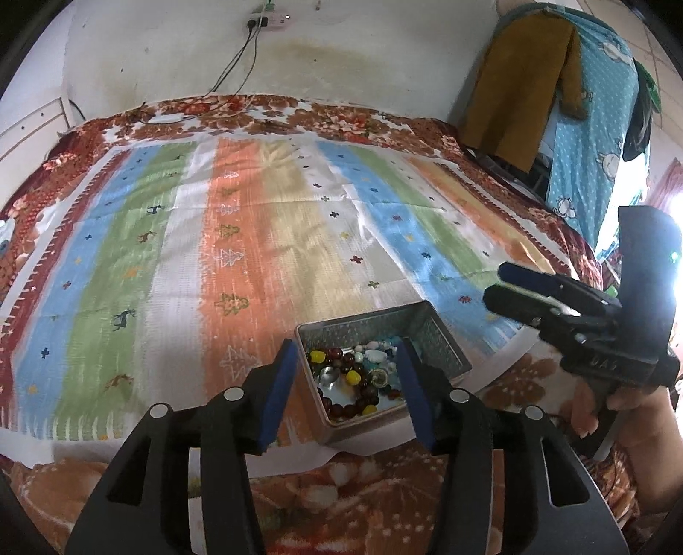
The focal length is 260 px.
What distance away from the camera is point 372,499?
0.374 ft

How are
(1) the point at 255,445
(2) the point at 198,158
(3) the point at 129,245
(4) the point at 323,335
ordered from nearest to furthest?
1. (1) the point at 255,445
2. (4) the point at 323,335
3. (3) the point at 129,245
4. (2) the point at 198,158

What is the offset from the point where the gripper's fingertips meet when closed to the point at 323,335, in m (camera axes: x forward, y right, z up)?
(0.110, -0.021, -0.015)

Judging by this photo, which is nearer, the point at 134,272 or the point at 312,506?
the point at 312,506

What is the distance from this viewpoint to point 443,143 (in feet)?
3.639

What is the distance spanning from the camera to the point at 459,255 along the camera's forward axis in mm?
499

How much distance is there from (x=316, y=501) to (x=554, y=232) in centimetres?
103.5

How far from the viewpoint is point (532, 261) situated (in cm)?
55.9

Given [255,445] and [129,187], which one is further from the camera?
[129,187]

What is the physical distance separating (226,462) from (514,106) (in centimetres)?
145.0

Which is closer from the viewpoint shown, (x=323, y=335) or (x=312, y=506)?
(x=312, y=506)

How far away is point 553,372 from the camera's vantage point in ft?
0.661

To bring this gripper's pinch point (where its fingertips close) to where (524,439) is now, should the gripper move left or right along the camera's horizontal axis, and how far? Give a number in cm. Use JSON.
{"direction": "right", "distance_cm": 5.1}

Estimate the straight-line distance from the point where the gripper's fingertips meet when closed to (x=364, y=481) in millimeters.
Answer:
99

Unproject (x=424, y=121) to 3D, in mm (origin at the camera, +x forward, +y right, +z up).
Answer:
(1137, 404, 837)

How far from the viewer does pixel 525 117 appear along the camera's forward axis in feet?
2.601

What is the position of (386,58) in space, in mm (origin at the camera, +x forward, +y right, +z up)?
(908, 191, 1074)

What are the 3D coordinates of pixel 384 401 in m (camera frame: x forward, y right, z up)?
(0.247, 0.039, -0.122)

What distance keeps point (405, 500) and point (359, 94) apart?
4.560 feet

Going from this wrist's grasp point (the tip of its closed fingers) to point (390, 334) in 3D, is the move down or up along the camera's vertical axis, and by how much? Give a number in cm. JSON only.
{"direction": "down", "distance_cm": 2.3}

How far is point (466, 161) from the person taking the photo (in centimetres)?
109.0

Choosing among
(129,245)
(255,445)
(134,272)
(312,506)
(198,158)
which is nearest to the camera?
(255,445)

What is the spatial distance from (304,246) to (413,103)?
124.0 cm

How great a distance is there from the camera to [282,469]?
17.4cm

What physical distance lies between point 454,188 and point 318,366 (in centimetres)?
81.1

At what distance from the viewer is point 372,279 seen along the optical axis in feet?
1.245

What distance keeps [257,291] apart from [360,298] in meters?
0.134
